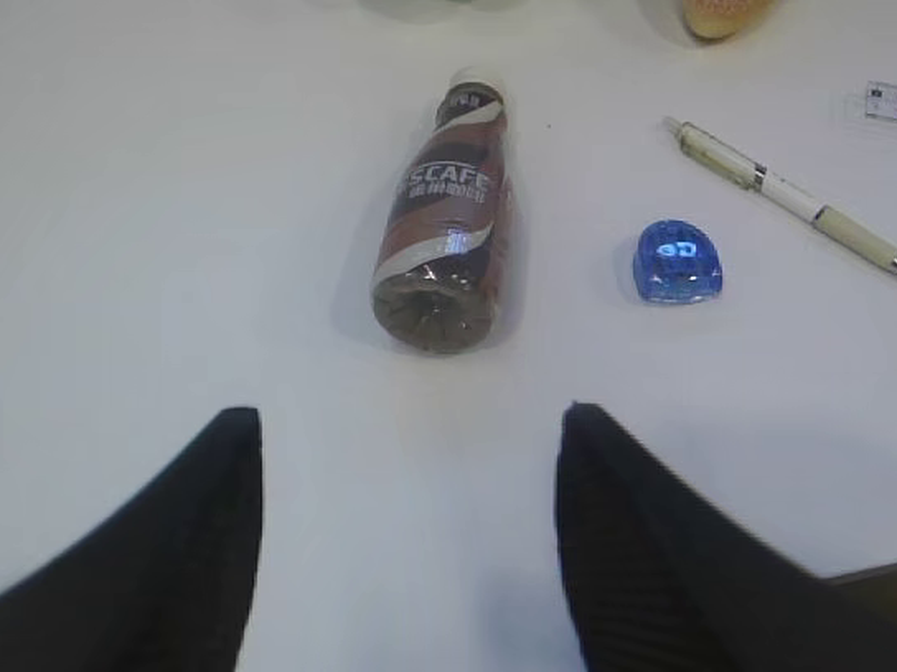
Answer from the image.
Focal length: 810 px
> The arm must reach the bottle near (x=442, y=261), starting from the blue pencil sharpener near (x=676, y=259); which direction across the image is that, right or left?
left
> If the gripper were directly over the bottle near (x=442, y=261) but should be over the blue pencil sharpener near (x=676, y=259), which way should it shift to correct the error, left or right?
right
